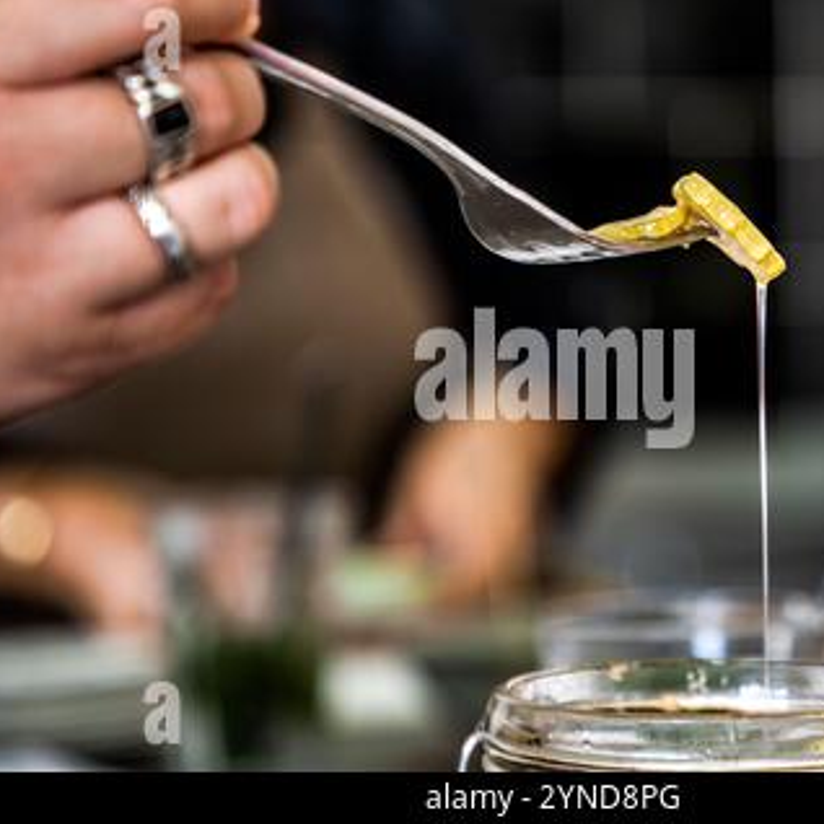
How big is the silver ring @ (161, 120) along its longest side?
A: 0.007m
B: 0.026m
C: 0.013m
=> B
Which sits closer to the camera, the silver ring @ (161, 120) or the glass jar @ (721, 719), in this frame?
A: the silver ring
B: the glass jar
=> B
